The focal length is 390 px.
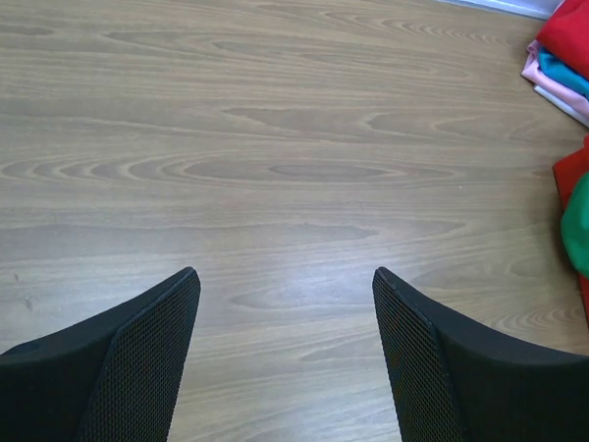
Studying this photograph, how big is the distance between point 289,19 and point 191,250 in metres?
0.344

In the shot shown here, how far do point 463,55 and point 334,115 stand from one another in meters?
0.271

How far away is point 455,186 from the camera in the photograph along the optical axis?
20.68 inches

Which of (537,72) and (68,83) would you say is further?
(537,72)

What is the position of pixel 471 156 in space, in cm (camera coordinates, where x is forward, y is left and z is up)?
(55.0, -25.6, 9.3)

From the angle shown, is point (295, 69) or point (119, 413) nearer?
point (119, 413)

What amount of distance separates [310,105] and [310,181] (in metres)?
0.105

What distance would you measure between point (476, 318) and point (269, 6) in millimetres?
491

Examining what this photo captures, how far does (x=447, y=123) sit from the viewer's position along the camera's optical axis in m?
0.554

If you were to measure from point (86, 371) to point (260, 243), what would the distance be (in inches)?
13.82

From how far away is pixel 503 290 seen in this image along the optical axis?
49.8cm

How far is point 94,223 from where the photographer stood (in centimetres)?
38.2

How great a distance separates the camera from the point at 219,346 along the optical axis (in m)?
0.382

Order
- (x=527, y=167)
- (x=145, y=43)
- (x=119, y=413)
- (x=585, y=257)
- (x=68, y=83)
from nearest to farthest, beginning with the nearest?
(x=119, y=413) < (x=68, y=83) < (x=145, y=43) < (x=585, y=257) < (x=527, y=167)

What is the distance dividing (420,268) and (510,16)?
51.3 centimetres

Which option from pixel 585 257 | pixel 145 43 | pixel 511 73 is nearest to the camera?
pixel 145 43

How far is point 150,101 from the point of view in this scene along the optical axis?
0.435 metres

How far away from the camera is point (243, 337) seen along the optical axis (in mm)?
390

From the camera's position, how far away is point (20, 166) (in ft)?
1.240

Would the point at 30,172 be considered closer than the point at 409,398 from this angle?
No

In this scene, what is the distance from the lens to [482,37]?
0.631 metres

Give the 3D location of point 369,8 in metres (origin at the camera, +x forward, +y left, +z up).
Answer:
(0.575, -0.112, 0.317)

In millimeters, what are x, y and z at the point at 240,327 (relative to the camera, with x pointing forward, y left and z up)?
(392, 56, -109)
